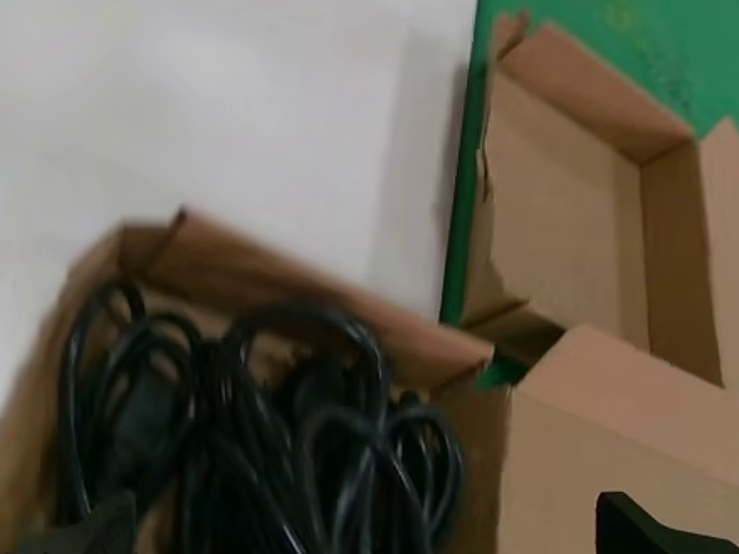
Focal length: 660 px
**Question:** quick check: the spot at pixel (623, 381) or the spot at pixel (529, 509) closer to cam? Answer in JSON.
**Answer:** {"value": "spot at pixel (529, 509)"}

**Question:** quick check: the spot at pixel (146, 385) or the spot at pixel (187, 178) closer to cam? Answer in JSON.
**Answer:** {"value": "spot at pixel (146, 385)"}

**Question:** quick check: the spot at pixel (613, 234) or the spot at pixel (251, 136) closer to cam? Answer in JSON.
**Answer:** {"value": "spot at pixel (251, 136)"}

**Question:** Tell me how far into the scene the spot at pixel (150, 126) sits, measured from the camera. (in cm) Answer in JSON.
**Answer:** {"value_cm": 33.9}

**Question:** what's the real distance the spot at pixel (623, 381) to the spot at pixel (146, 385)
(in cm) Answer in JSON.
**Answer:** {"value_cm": 25.7}

